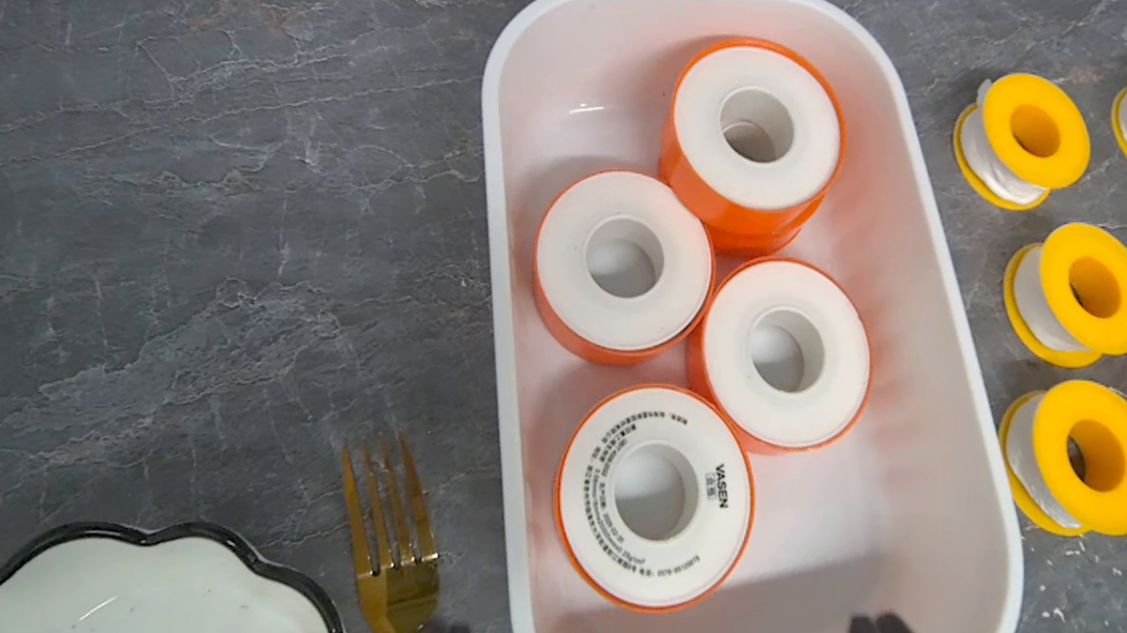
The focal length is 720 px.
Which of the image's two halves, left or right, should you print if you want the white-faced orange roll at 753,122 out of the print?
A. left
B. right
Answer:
A.
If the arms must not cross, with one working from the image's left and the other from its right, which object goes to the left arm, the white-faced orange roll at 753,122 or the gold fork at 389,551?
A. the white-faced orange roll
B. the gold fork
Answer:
B.
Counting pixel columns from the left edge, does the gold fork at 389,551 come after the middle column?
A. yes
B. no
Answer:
B.
